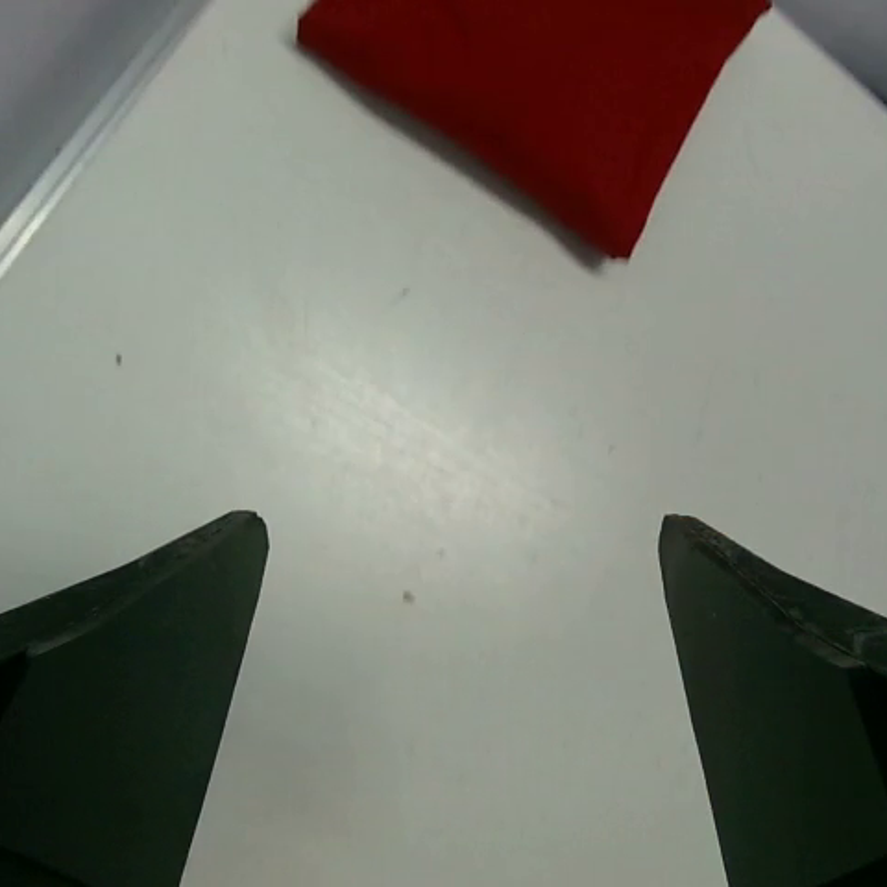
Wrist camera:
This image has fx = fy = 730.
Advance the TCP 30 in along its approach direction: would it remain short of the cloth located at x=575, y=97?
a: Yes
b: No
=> b
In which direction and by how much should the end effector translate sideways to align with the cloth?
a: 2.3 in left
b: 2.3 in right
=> b
